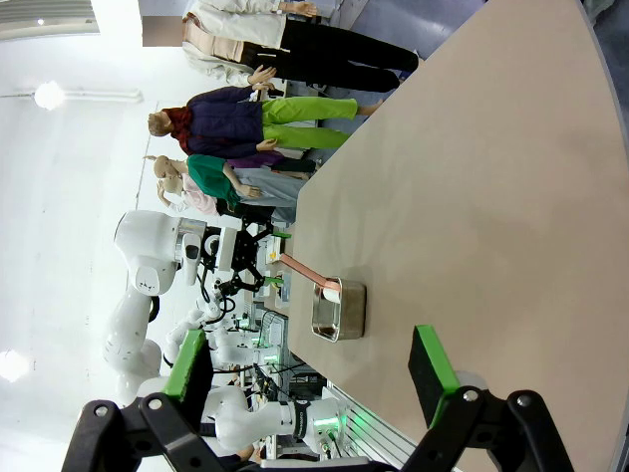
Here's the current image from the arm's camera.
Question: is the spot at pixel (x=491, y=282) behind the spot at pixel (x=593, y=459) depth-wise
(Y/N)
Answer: Y

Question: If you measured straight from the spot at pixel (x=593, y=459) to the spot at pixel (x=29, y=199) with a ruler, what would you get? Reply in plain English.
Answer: Between the spot at pixel (x=593, y=459) and the spot at pixel (x=29, y=199), the distance is 522 cm.

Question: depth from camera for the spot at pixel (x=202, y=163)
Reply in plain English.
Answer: From the look of it, the spot at pixel (x=202, y=163) is 262 cm from the camera.

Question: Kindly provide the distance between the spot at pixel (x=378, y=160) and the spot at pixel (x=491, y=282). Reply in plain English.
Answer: The distance from the spot at pixel (x=378, y=160) to the spot at pixel (x=491, y=282) is 40 cm.

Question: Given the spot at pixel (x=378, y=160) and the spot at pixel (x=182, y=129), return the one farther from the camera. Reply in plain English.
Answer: Of the spot at pixel (x=378, y=160) and the spot at pixel (x=182, y=129), the more distant from the viewpoint is the spot at pixel (x=182, y=129).

